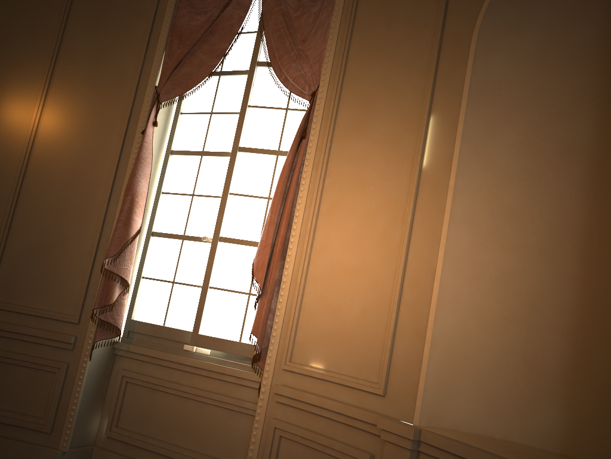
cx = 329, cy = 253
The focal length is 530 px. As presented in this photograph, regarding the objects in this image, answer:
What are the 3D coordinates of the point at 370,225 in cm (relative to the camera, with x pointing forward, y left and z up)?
(273, -21, 15)

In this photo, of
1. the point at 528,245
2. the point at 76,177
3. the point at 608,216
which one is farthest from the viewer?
the point at 76,177

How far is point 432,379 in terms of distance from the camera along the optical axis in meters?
2.28

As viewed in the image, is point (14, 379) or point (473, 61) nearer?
point (473, 61)

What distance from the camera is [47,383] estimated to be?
137 inches

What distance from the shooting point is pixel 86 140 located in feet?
12.3

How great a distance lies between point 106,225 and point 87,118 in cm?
82

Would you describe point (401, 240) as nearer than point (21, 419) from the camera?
Yes

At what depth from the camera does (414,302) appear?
7.93 ft

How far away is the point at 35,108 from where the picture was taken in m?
3.77

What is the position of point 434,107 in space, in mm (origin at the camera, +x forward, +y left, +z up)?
(2610, -514, 722)

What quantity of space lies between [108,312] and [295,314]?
1.35 meters

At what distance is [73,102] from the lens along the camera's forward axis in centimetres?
380

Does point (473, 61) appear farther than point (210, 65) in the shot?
No

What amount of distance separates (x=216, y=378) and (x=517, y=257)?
199 cm

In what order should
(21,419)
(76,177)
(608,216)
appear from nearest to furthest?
1. (608,216)
2. (21,419)
3. (76,177)

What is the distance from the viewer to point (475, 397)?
91.7 inches

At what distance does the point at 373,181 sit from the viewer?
9.16 feet

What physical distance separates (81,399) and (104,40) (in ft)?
8.35

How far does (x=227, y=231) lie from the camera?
3.46 metres

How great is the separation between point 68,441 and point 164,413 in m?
0.61

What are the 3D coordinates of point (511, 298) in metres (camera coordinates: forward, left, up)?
(2.39, -0.82, -0.20)

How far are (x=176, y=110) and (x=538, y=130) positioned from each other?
263 centimetres
